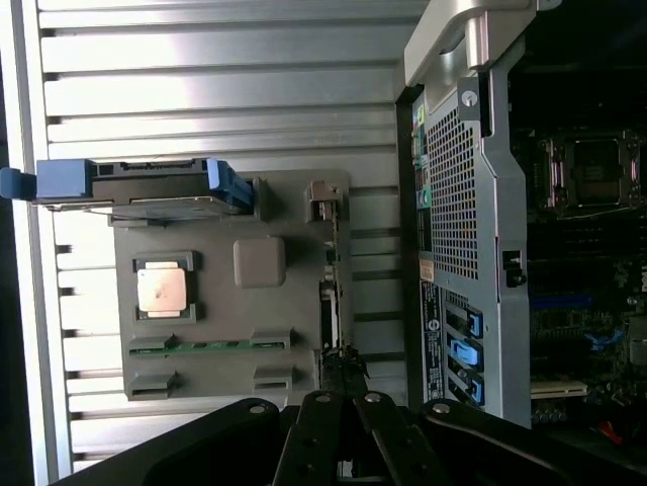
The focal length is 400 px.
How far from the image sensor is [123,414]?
1.244 feet

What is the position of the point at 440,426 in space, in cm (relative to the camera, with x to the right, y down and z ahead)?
(2.9, 4.4, 9.7)

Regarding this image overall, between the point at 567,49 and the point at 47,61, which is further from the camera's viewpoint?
the point at 47,61

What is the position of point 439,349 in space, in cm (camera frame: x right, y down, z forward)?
(10.8, 9.4, 36.6)

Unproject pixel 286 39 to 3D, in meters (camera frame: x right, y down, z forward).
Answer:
(-0.034, -0.194, 0.371)

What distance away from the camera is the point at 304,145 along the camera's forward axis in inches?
14.74

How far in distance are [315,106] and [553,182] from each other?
9.00 inches

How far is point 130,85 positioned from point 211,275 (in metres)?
0.19

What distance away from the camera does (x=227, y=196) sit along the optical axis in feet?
0.80

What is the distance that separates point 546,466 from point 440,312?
0.29m

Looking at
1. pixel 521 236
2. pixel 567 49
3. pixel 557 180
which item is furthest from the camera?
pixel 557 180

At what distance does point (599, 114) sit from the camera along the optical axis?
1.181ft

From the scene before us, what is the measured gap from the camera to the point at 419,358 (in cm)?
37.1

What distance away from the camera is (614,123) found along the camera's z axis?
1.182 ft

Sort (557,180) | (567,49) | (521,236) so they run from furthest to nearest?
(557,180) > (567,49) > (521,236)

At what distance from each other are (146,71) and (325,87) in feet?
0.55

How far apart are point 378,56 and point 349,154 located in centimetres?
9.6

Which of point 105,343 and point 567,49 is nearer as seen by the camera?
point 567,49

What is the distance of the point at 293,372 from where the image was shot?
0.37 meters

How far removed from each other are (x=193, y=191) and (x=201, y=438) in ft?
0.52

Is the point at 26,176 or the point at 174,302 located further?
the point at 174,302

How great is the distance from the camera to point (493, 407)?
223mm

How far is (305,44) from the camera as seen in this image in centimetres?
37.1
